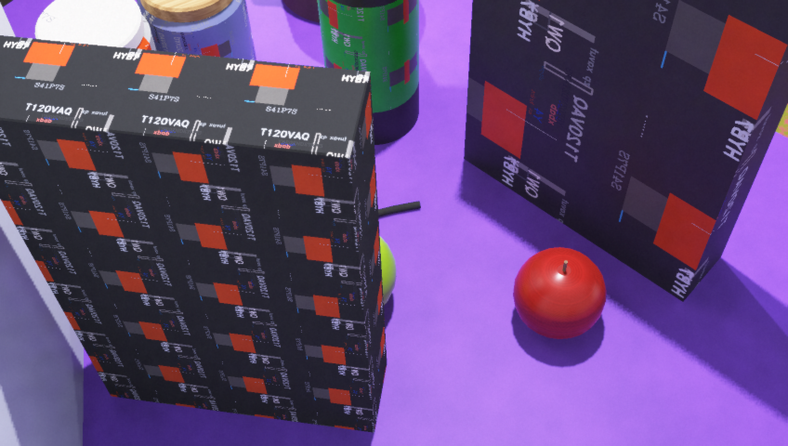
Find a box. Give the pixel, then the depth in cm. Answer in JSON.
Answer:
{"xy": [203, 224], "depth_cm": 50.8}

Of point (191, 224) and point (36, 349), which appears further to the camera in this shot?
point (36, 349)

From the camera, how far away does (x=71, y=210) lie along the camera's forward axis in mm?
517

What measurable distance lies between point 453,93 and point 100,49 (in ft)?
1.40

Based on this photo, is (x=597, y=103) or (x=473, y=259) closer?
(x=597, y=103)

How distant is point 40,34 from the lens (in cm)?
75.3

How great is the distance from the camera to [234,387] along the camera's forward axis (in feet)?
2.17

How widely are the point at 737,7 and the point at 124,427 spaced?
474mm

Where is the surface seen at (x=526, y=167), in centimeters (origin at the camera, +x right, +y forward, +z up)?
(10.1, 76.8, 4.2)

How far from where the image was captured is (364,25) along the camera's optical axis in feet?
2.38

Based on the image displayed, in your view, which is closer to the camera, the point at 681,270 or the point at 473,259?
the point at 681,270

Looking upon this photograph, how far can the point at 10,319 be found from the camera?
569 millimetres

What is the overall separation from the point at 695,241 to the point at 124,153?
15.61 inches

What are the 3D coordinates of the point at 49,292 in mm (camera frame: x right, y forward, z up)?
(-226, 660, -45)

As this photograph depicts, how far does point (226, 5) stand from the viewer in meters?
0.80

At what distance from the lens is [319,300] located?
1.810ft

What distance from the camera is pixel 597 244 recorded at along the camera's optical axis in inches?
30.23

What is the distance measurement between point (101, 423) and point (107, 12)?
0.31 metres
